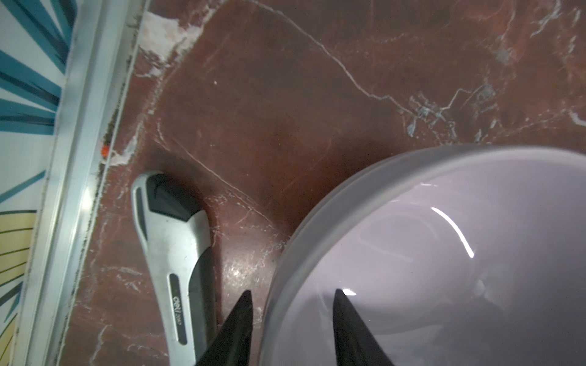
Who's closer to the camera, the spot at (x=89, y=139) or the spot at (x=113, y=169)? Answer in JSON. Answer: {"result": "spot at (x=113, y=169)"}
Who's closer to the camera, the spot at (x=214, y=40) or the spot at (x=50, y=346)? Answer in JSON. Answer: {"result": "spot at (x=214, y=40)"}
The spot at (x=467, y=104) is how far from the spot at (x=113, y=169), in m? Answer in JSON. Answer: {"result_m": 0.209}
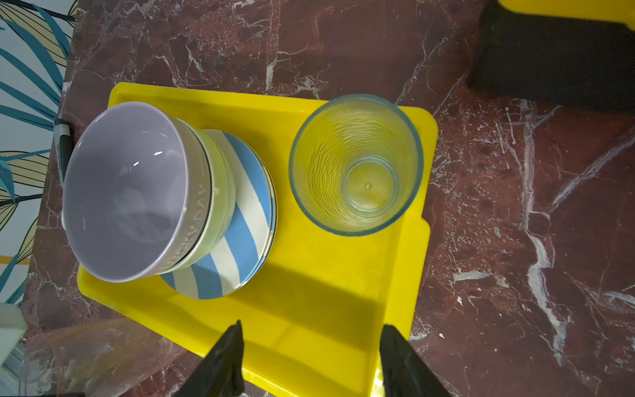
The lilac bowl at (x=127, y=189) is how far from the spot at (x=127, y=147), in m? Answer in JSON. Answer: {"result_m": 0.046}
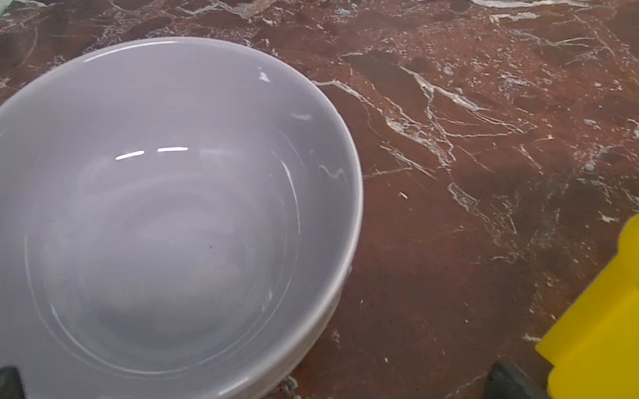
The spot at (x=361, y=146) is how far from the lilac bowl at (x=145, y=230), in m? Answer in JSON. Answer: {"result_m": 0.129}
